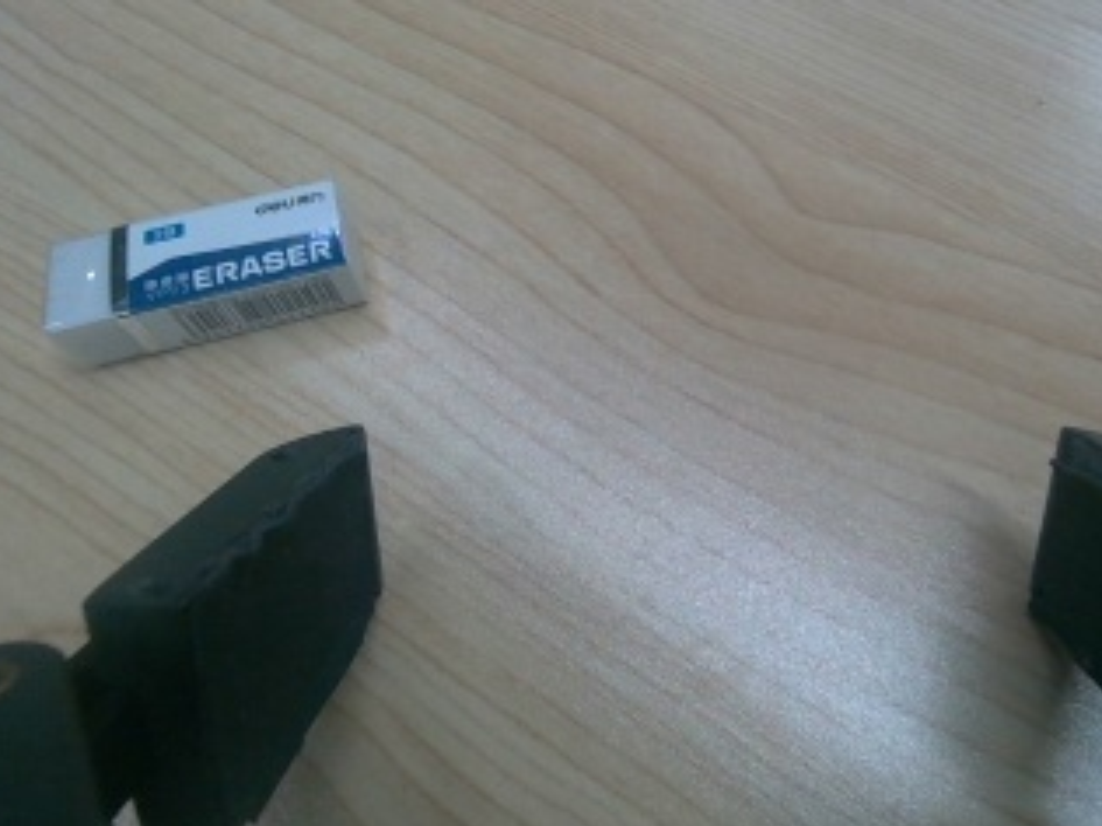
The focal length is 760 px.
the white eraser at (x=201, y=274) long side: 4.4 cm
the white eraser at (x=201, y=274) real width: 1.9 cm
